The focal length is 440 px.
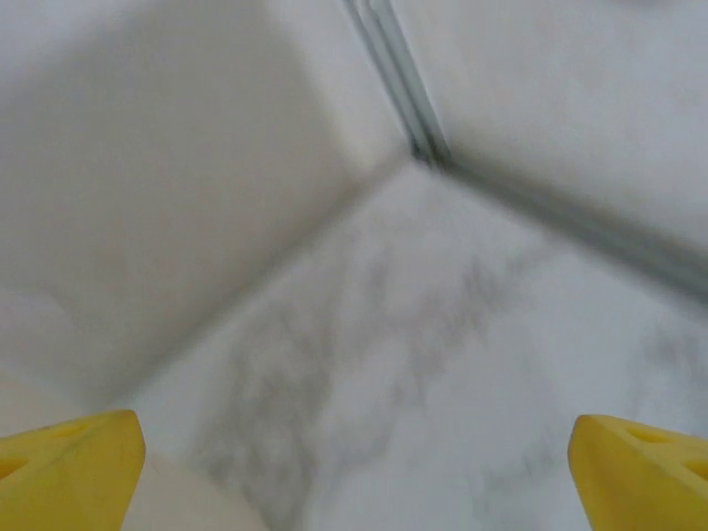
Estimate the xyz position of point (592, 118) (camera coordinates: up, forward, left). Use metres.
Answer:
(0.116, 0.334, -0.185)

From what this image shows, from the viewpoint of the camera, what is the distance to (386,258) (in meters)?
0.467

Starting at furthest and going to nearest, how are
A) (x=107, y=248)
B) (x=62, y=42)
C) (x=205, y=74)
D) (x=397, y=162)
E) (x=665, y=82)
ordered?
(x=397, y=162) → (x=107, y=248) → (x=205, y=74) → (x=62, y=42) → (x=665, y=82)

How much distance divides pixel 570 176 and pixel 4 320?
0.580m

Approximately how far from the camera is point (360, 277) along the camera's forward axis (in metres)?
0.468

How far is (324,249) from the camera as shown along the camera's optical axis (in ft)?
1.715

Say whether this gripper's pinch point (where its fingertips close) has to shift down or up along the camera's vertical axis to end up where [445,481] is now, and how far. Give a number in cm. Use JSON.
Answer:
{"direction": "down", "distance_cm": 11.5}

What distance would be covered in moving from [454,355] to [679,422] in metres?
0.154

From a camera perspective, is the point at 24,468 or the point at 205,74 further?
the point at 205,74

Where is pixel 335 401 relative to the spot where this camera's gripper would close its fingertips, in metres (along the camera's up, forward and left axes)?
(-0.082, 0.295, 0.017)

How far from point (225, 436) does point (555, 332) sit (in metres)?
0.315

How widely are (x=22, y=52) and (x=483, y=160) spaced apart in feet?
1.490

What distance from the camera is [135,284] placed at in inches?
19.51

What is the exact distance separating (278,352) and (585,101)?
1.171 ft

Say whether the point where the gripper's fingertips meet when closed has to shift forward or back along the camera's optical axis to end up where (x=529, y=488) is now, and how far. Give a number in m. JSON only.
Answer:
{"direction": "forward", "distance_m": 0.188}

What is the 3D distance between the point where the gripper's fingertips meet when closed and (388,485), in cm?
26.3

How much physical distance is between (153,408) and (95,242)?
0.195 metres

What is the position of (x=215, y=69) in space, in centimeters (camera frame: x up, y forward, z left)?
(19.8, 42.7, 13.7)

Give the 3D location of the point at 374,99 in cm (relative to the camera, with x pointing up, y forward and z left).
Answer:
(20.7, 53.0, -2.5)

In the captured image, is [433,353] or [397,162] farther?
[397,162]

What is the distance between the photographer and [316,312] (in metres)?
0.465

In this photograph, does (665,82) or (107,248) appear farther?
(107,248)

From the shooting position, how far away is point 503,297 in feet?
1.230

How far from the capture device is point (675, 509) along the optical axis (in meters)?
0.065

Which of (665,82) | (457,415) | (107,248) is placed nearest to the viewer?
(665,82)

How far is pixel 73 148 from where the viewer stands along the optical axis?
0.400m

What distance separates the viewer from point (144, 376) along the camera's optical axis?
1.828 ft
